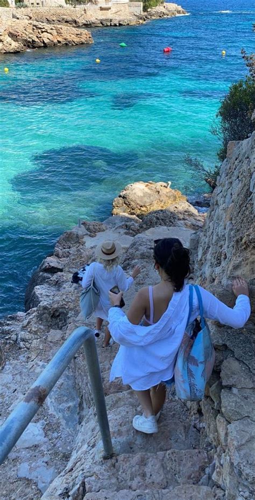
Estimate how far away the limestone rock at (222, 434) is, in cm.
294.7
